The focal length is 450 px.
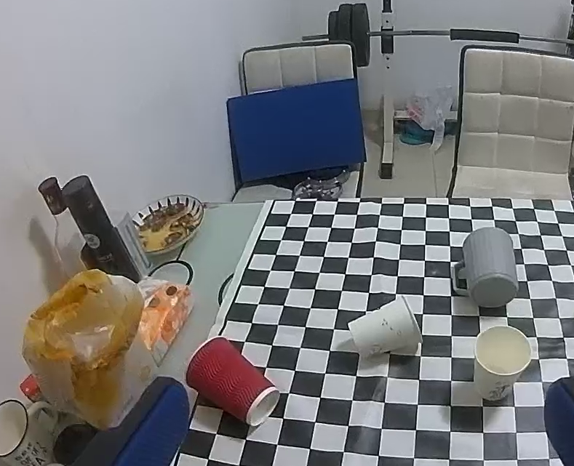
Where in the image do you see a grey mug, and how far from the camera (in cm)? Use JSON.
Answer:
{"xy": [489, 267], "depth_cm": 61.6}

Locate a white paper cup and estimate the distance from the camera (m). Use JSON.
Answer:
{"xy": [501, 363], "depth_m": 0.490}

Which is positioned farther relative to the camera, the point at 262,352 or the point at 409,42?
the point at 409,42

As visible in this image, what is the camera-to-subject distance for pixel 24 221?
0.664 m

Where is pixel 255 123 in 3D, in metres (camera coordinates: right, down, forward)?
(-0.114, -0.377, 1.515)

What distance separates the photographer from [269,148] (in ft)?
5.051

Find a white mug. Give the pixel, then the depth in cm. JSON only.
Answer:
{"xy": [16, 438], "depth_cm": 53.9}

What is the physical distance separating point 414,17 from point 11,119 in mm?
2190

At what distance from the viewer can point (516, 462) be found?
45.5 centimetres

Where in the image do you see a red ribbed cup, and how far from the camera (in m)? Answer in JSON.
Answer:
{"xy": [230, 381], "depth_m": 0.562}

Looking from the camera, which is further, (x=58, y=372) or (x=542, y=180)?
(x=542, y=180)

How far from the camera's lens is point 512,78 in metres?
1.253

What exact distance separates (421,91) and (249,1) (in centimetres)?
127.1

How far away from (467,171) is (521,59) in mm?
438

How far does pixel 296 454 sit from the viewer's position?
1.754ft

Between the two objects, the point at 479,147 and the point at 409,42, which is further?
the point at 409,42

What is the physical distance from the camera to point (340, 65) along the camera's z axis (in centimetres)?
148.7

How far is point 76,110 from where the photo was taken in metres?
0.776

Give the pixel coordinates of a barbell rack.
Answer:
(478,36)

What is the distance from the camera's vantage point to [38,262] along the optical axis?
2.281 feet

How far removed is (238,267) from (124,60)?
0.535 metres

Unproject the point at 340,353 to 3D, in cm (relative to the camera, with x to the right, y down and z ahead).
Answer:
(7.7, 18.0, 64.6)

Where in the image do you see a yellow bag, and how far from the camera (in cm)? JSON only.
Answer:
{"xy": [85, 339], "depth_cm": 46.7}
